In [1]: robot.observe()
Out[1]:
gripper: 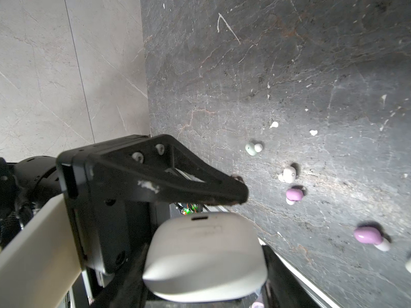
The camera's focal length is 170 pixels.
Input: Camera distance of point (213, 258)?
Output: Point (213, 258) sits about 7.6 cm away.
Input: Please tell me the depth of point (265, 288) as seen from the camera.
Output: I'd estimate 8.5 cm.
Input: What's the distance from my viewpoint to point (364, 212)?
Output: It's roughly 18.7 cm from the lens.
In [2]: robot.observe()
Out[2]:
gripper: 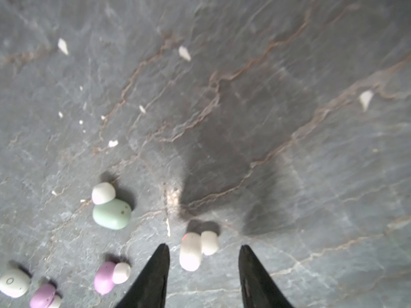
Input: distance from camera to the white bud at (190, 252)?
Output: 10.0 cm.
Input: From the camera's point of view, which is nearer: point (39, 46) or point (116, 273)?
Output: Point (39, 46) is closer to the camera.
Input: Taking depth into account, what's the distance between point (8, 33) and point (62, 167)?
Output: About 6.8 cm apart.
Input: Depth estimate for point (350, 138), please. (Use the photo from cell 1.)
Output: I'd say 18.4 cm.
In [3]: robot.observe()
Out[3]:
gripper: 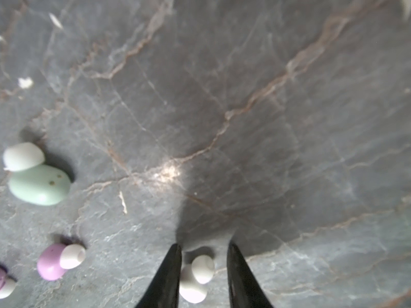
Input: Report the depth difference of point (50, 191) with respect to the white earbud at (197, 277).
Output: Approximately -2.1 cm.
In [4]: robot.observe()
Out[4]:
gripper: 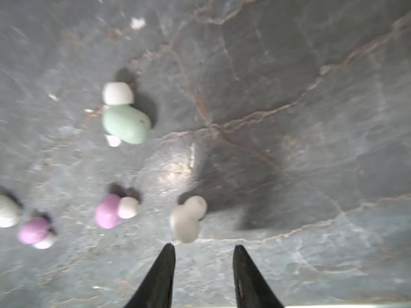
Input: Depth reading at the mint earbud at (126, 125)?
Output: Looks like 7.6 cm.
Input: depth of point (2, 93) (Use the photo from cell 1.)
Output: About 44.9 cm from the camera.
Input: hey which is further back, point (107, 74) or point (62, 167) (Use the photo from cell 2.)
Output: Point (62, 167) is further away.
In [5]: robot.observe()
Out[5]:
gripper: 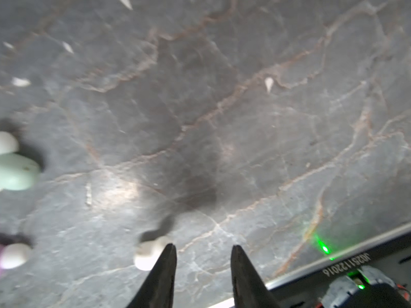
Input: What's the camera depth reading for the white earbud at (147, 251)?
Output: The depth is 12.1 cm.
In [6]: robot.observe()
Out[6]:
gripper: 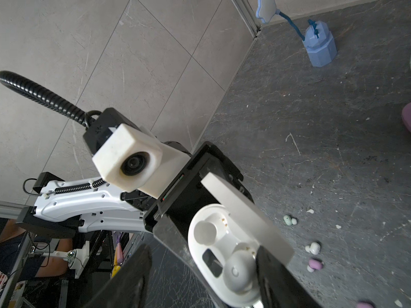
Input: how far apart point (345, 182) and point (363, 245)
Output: Around 10.7 cm, point to point.
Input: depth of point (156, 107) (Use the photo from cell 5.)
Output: Roughly 9.3 cm.
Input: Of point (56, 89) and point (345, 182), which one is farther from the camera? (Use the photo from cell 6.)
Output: Point (56, 89), it's more distant.
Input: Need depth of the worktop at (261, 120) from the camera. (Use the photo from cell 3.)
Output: Roughly 6.2 cm from the viewpoint.
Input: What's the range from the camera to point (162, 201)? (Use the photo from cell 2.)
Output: Estimated at 10.6 cm.
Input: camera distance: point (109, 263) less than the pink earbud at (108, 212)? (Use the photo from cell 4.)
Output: no
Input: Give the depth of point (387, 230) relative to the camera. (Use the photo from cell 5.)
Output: 16.0 cm.
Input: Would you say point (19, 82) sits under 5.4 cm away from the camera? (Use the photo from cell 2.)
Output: no
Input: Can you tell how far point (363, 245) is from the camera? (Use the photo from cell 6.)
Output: The camera is 30.3 cm from point (363, 245).
